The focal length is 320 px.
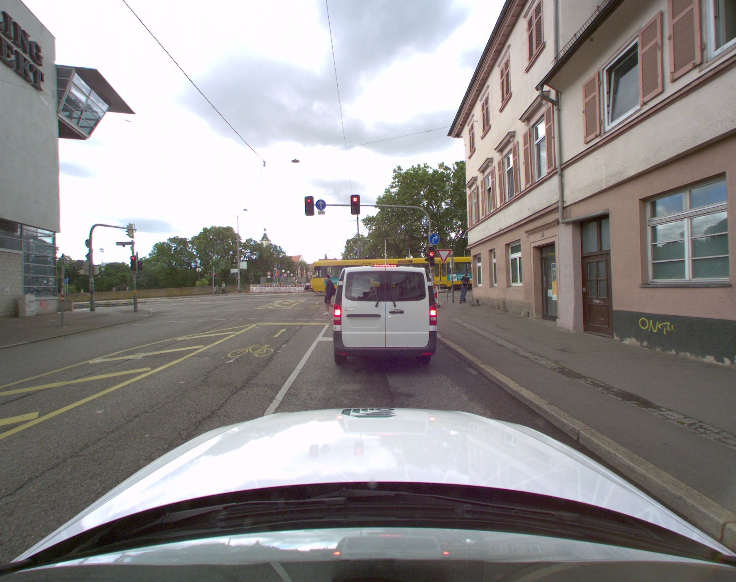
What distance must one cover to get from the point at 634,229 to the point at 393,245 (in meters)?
37.9

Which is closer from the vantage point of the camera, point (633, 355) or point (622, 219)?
point (633, 355)

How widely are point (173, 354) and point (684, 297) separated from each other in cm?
1031

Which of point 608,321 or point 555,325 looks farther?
point 555,325

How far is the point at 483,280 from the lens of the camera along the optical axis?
56.4 ft

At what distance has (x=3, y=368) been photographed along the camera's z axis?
629cm

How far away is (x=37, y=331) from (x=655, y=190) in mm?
19209

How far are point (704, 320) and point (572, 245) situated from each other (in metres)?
3.83

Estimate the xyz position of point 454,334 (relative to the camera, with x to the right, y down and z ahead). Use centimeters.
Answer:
(238, 118, 900)

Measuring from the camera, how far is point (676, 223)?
6.32m

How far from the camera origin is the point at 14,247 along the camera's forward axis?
16.2 meters

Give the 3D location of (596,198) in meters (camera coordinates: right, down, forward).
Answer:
(5.69, -2.27, 8.12)

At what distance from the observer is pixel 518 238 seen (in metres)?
12.6

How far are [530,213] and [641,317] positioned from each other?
18.6 feet

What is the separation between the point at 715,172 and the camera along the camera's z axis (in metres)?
5.41

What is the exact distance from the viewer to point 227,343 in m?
8.33

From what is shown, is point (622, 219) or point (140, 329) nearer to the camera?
point (622, 219)

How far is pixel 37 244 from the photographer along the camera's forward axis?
17.5 metres

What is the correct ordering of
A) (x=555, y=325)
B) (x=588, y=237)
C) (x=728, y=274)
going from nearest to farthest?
(x=728, y=274) → (x=588, y=237) → (x=555, y=325)

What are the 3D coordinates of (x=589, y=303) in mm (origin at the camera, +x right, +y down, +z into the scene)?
(6008, 328, 8868)

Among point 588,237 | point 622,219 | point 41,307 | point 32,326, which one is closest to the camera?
point 622,219

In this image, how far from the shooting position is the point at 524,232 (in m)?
12.0

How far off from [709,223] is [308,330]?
9525mm
